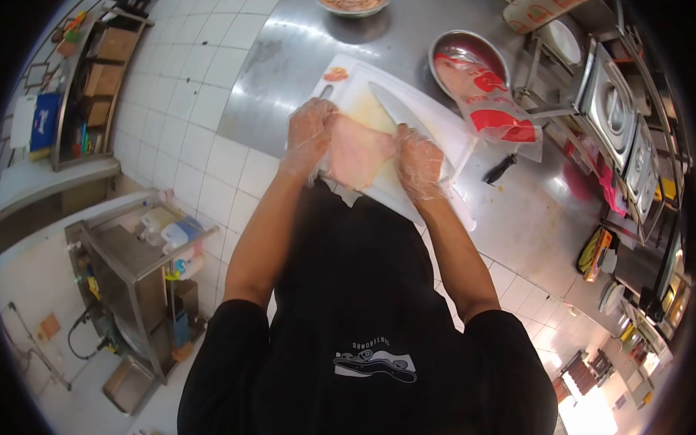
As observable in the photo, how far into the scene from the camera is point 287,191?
1.222 ft

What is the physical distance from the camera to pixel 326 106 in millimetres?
382

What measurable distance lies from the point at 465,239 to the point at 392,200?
0.171m

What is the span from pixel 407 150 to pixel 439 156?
0.065 metres

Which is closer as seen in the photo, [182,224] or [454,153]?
[454,153]

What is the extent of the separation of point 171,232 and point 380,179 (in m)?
1.546

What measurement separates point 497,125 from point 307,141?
307mm

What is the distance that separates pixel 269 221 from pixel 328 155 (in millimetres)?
191

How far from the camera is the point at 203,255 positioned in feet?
5.036

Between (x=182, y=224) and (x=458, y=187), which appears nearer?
(x=458, y=187)

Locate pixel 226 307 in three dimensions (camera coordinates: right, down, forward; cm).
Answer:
(-117.2, 87.0, 191.1)

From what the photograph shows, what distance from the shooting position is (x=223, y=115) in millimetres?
474

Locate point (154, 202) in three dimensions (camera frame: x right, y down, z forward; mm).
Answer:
(-1479, -126, 1319)

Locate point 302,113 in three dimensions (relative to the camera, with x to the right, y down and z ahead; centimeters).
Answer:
(-7.9, -18.2, 37.1)

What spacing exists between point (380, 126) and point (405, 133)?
81 millimetres

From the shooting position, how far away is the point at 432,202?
1.247 ft

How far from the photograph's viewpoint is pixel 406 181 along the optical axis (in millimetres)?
390

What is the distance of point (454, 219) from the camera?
1.223ft

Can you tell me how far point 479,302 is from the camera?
0.336m

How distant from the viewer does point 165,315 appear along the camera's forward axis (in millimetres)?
1138
